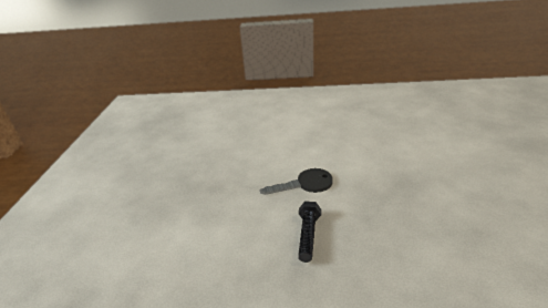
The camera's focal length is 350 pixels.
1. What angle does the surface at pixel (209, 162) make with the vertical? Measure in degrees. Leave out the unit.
90
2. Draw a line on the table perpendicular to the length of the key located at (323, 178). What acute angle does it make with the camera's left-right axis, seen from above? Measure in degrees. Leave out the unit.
68
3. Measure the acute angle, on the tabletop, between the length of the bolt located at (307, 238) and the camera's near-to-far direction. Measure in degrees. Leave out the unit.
11
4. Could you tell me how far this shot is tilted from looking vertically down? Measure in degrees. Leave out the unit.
57
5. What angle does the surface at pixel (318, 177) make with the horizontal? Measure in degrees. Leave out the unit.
1
